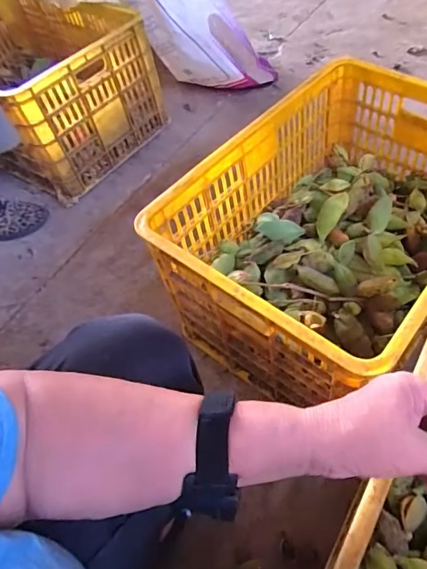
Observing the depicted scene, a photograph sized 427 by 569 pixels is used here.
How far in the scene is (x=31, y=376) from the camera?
33.6cm

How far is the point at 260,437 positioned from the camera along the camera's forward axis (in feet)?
0.951

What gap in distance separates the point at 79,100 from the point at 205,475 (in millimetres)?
980

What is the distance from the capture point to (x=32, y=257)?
108.0cm

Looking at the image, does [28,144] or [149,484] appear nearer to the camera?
[149,484]

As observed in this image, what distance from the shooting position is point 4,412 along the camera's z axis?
30.3 centimetres

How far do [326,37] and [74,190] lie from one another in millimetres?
1091

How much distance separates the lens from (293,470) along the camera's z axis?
292 mm

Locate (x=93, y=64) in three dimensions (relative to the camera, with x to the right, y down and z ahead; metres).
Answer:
(-0.266, -0.514, 1.041)

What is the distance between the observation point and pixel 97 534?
0.362 m

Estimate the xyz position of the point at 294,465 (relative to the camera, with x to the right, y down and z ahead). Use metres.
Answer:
(0.056, 0.119, 0.287)

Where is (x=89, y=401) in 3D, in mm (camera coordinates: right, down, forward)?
(-81, 79, 319)

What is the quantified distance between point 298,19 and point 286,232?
1337 millimetres

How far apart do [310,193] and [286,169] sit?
0.418 feet

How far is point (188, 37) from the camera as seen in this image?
116.0 cm

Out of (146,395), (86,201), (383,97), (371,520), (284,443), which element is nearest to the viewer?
(284,443)

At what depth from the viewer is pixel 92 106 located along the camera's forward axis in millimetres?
1084

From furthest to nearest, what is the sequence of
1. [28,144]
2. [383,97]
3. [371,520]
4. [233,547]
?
[28,144] → [383,97] → [233,547] → [371,520]

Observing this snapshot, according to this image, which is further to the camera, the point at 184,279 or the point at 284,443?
the point at 184,279

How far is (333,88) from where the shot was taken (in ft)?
2.876

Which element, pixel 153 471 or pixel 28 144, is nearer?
pixel 153 471

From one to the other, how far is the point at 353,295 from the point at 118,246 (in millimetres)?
585

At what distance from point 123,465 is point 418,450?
0.190m
